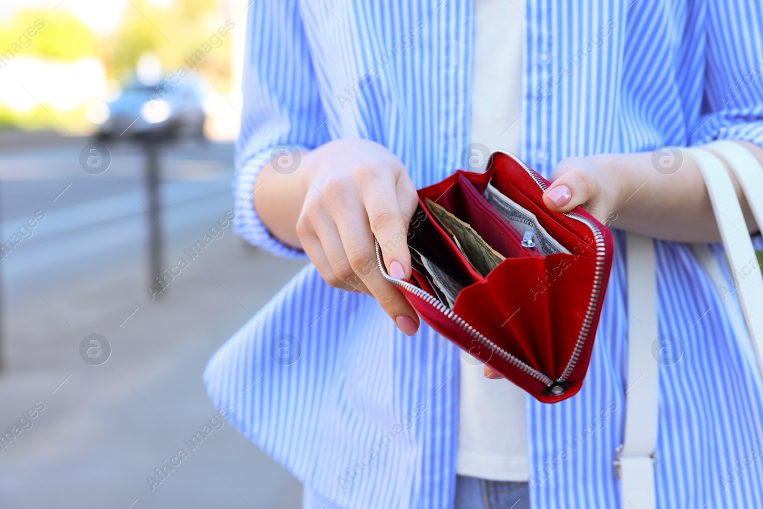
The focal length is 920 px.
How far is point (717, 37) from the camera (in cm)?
67.7
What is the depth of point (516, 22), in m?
0.693
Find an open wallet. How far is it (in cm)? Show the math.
Position in the image: (509, 275)
Edge pixels: (442, 181), (582, 381)
Size in the image = √((582 - 442)² + (381 - 181)²) = 244 px
True size ≈ 14.5 cm
Distance from the camera = focal length × true size / size in the image = 920 × 14.5 / 244 = 54.7 cm
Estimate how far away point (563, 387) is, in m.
0.552
